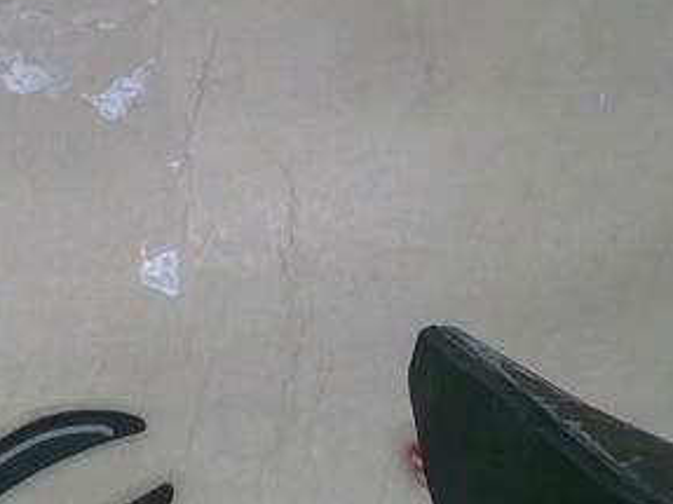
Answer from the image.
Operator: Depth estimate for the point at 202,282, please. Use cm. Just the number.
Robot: 38.7
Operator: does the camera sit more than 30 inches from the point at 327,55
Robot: no
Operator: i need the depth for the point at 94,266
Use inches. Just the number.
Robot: 14.9
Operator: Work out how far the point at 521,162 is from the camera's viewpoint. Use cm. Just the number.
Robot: 42.0
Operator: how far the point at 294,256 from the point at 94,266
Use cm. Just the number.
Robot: 7.7
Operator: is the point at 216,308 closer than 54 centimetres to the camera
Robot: yes
